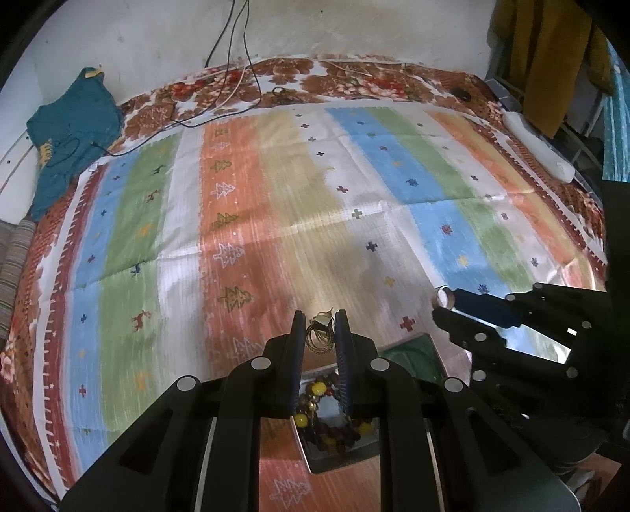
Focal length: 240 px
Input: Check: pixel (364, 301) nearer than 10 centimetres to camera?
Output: No.
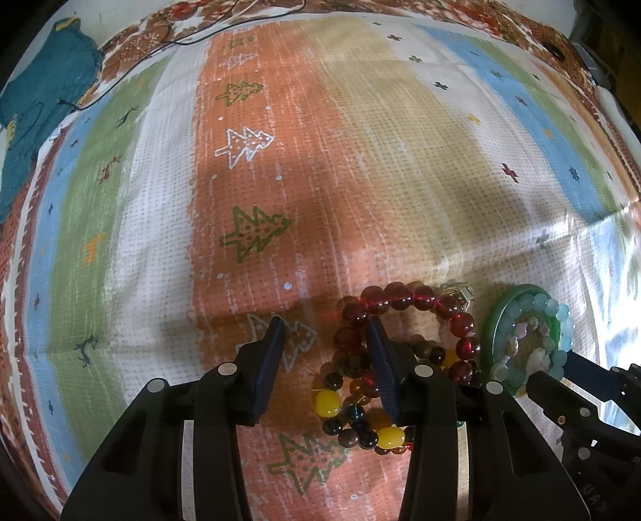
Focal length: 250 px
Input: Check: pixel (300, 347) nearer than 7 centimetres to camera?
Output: No.
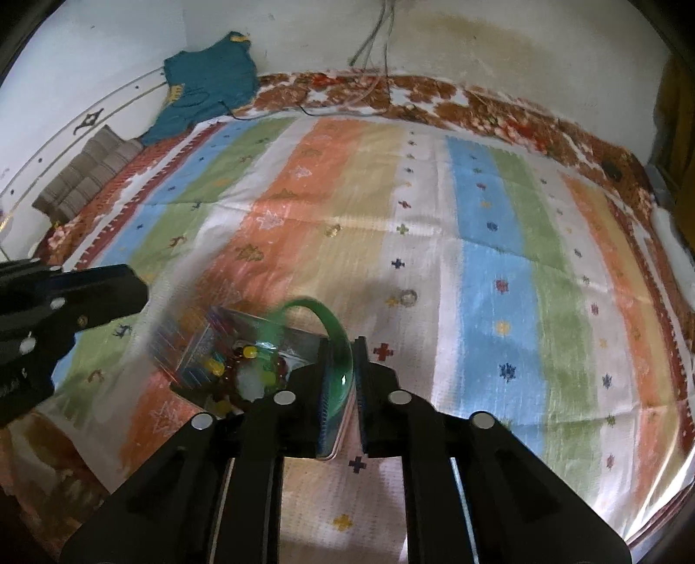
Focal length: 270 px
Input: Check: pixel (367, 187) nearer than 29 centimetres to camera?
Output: No.
